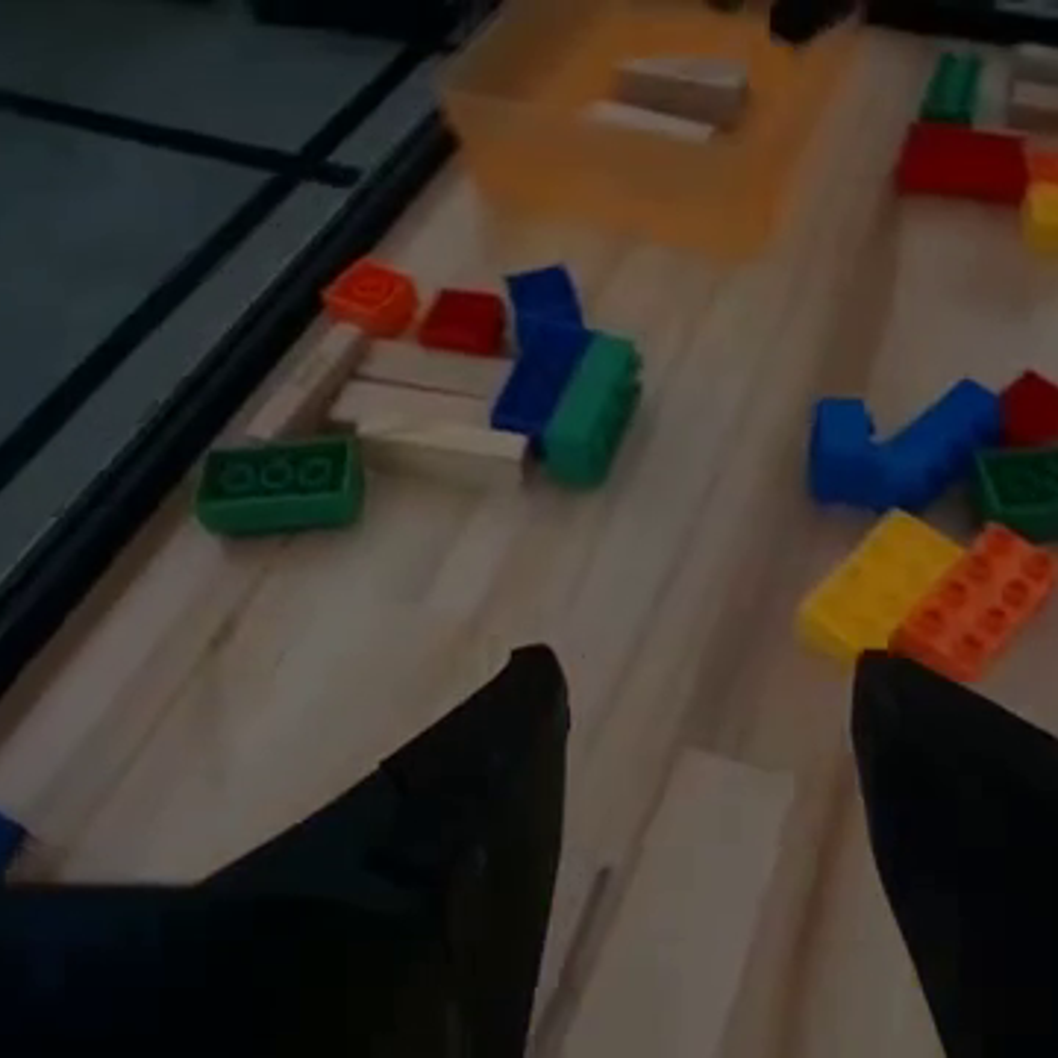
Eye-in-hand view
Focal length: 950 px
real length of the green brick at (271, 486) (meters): 0.070
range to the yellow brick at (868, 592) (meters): 0.355
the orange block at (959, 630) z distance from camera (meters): 0.345
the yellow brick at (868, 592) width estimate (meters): 0.029
